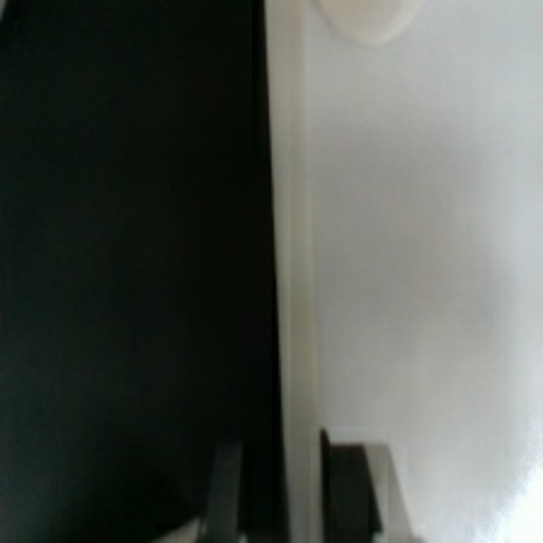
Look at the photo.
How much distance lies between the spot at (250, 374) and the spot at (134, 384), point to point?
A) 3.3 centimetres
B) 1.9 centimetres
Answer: A
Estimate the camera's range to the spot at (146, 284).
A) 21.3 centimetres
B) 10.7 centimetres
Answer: B
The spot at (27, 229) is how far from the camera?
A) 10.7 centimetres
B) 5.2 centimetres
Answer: A
